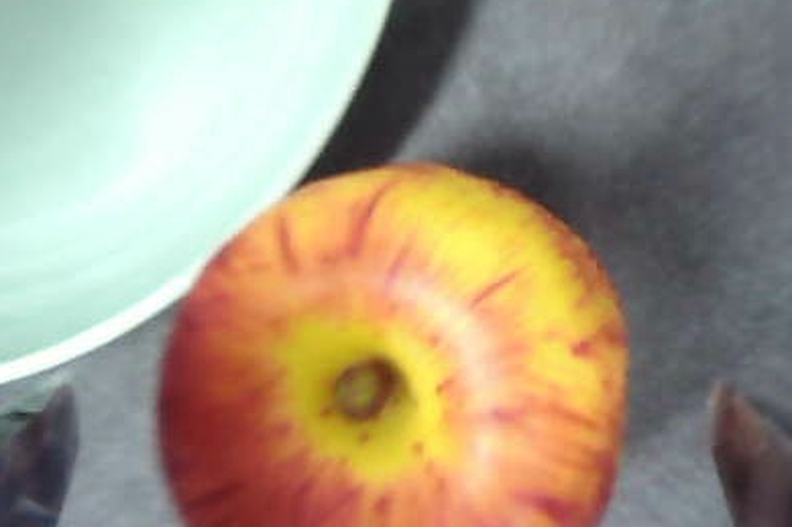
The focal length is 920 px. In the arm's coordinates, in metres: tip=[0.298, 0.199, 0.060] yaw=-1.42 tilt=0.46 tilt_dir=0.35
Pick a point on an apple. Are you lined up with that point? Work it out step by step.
Apple: pixel (389, 401)
Spot straight below the gripper: (400, 408)
Error right in the image ≈ 0.000 m
Error up in the image ≈ 0.002 m
Image right, in the arm's axes = (cos(yaw), sin(yaw)) = (cos(-1.42), sin(-1.42)) = (0.150, -0.989)
Image up, in the arm's axes = (-sin(yaw), cos(yaw)) = (0.989, 0.150)
Move = error right · image right + error up · image up = 0.000 · (0.150, -0.989) + 0.002 · (0.989, 0.150) = (0.002, 0.000) m
Target = tip + move = (0.298, 0.199) + (0.002, 0.000) = (0.300, 0.199) m
Distance to move = √(0.002² + 0.000²) = 0.002 m
Lined up (within 0.02 m)? 0.002 < 0.02, so yes
